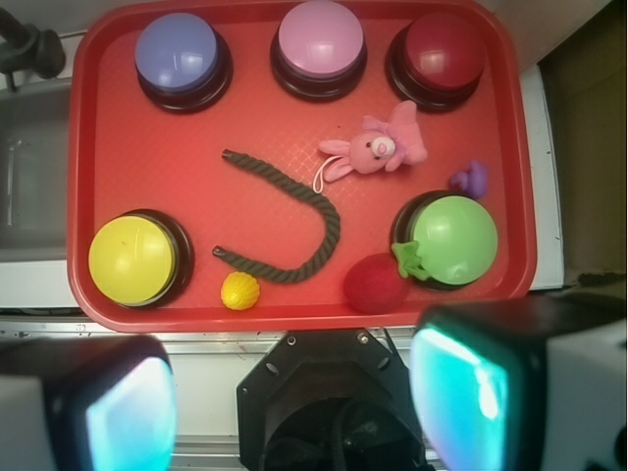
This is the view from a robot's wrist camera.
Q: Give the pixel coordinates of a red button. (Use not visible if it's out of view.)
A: <438, 55>
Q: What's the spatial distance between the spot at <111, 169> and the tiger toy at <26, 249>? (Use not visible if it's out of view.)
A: not visible
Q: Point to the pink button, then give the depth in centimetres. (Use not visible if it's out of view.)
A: <319, 44>, 25.9 cm
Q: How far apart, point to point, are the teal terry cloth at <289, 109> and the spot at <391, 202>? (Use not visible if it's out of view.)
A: not visible
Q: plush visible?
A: Yep.
